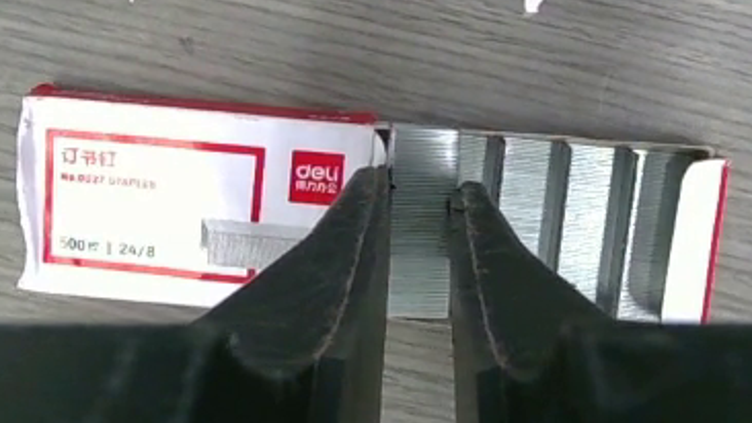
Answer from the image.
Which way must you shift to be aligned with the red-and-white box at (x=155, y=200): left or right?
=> It's left for the red-and-white box.
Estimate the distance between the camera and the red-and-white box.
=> It's roughly 152 millimetres from the lens.
